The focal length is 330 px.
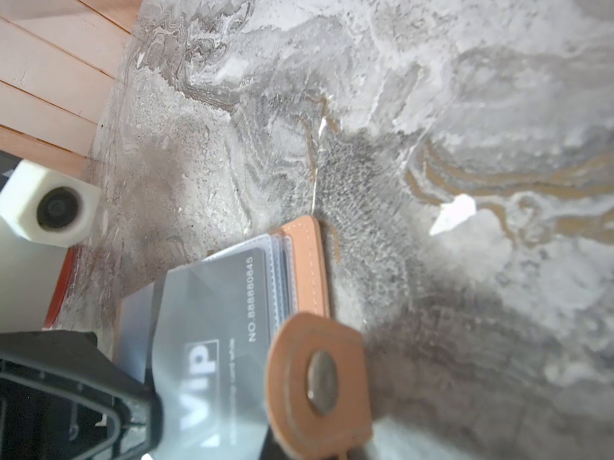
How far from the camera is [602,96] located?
0.237 ft

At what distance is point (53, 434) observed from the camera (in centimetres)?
13.3

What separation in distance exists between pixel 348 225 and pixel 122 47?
0.53 meters

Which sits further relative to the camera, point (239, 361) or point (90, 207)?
point (90, 207)

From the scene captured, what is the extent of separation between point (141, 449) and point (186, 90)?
21.0 cm

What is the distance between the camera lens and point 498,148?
84mm

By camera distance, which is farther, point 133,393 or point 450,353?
point 133,393

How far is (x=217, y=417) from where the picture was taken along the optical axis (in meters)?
0.11

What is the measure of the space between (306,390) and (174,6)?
358 millimetres

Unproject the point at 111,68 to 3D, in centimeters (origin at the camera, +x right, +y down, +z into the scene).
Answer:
(-29.3, -22.7, 47.4)

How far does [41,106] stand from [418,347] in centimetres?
56.1

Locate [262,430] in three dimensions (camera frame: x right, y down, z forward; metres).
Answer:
(-0.014, 0.056, 0.101)

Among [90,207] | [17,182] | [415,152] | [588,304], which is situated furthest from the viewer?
[90,207]

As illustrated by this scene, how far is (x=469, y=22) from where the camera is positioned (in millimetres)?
97

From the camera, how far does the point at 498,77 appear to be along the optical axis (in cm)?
8.8

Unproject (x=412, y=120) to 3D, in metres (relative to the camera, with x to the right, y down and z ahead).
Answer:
(0.032, -0.032, 0.102)

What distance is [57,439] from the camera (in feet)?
0.44

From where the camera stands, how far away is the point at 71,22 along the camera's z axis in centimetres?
43.1

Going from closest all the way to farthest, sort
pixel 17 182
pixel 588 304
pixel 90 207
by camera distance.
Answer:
pixel 588 304, pixel 17 182, pixel 90 207

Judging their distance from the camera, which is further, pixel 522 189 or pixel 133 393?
pixel 133 393

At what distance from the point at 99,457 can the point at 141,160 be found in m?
0.21

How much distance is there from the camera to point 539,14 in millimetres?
84

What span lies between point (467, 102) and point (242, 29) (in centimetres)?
15.8
